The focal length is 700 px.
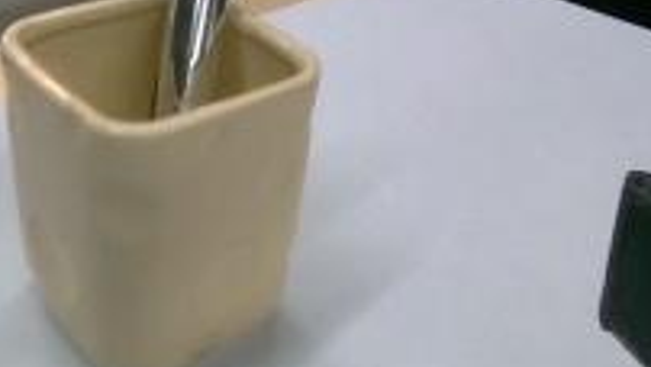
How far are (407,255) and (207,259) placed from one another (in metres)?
0.127

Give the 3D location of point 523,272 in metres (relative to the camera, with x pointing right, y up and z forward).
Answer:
(0.084, -0.038, 0.322)

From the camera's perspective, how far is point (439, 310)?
11.58 inches

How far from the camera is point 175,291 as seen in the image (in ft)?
0.695

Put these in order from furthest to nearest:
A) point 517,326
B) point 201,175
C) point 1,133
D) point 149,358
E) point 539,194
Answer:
point 539,194 > point 1,133 > point 517,326 > point 149,358 > point 201,175

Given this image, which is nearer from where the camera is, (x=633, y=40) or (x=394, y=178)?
(x=394, y=178)

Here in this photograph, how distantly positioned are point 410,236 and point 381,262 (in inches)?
0.94

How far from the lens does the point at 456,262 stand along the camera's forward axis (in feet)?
1.049

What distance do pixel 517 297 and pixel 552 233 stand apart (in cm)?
5.4

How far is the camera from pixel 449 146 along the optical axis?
39.5 cm

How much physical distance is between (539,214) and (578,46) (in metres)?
0.215

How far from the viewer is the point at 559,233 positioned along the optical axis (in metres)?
0.349

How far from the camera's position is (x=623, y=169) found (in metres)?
0.403

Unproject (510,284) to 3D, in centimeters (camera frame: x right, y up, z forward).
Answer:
(7.7, -4.3, 31.5)

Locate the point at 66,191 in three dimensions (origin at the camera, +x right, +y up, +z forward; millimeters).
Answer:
(-75, -2, 194)

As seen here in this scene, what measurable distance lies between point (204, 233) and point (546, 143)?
0.263m

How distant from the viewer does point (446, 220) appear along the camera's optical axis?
0.342 metres

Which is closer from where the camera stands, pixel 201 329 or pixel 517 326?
pixel 201 329

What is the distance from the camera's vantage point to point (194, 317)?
227 millimetres

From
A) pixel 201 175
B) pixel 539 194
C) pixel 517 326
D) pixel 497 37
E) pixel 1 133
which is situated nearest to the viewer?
pixel 201 175

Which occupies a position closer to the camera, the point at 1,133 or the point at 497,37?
the point at 1,133

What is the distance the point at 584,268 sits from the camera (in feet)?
1.084

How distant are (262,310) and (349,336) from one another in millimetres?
37
